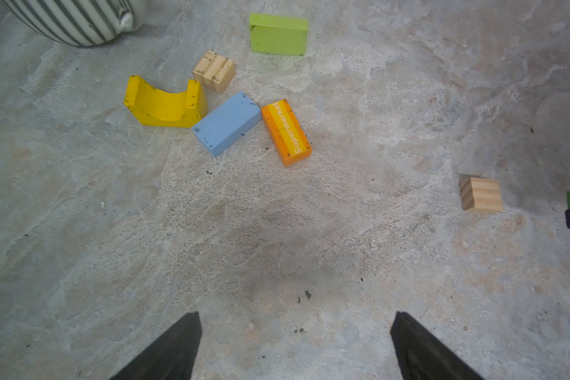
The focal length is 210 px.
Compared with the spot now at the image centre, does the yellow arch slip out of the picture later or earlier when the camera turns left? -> later
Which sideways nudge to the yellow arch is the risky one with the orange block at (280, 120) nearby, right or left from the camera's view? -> right
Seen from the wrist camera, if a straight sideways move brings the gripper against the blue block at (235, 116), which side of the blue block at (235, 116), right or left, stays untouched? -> left
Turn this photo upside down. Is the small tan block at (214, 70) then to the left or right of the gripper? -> right
